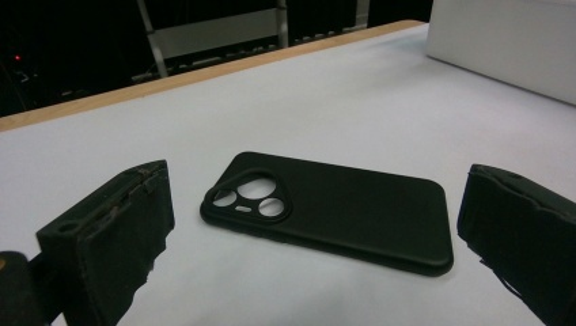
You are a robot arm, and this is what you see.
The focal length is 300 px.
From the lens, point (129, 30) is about 1504 mm away.
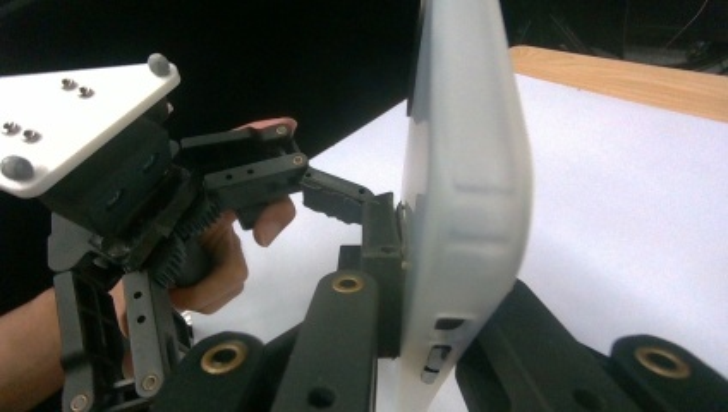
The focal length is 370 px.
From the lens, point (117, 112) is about 130 mm away.
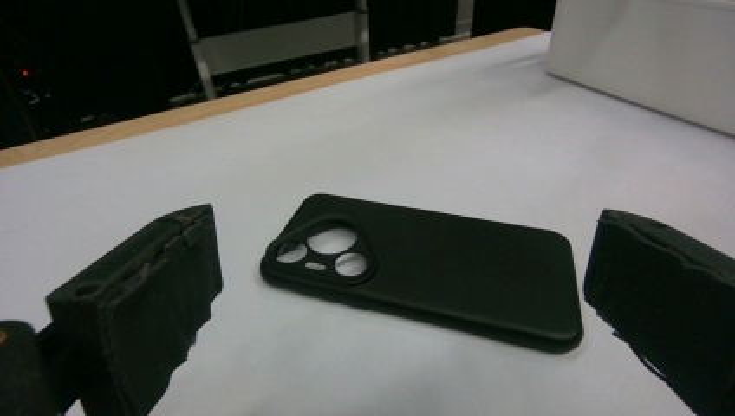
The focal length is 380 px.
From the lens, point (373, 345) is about 177 mm away.
